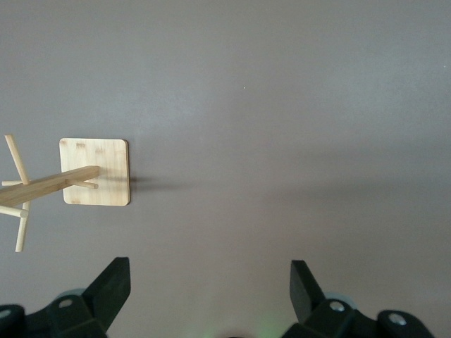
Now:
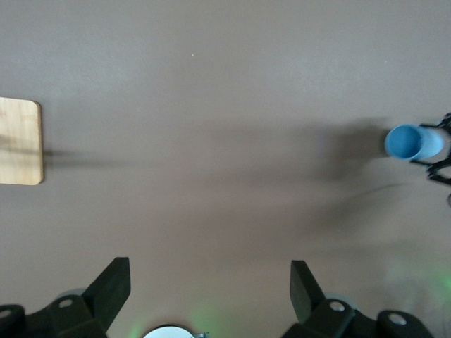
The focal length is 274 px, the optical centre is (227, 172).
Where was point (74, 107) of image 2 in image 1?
[151, 141]
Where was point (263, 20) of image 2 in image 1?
[307, 48]
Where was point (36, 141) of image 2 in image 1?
[125, 170]
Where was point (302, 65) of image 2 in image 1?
[349, 82]
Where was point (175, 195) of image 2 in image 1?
[235, 212]
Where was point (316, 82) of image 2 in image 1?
[365, 96]
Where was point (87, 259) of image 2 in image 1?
[163, 270]
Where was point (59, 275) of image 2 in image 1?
[142, 283]
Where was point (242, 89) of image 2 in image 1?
[291, 111]
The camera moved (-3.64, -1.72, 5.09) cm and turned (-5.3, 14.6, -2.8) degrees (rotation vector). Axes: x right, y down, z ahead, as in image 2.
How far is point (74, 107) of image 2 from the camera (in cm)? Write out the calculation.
In image 1: (151, 141)
Lens distortion: small
With the camera's turn undone = (151, 141) rotated by (5.3, -14.6, 2.8) degrees = (69, 104)
Parallax in x = 69 - 74 = -5 px, too small to triangulate
Depth ≈ 51.4 cm
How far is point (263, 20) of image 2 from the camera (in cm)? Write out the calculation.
In image 1: (307, 48)
Lens distortion: small
With the camera's turn undone = (307, 48) rotated by (5.3, -14.6, 2.8) degrees = (243, 25)
Parallax in x = 243 - 263 = -20 px
Pixels from centre = 243 - 227 = 16 px
Depth = (focal length · move right - pixels from centre · move ahead) / parallax = (274 · (-3.64) - 16 · 5.09) / (-20) = (-997.36 - 81.44) / (-20) = -1078.8 / (-20) = 53.9 cm
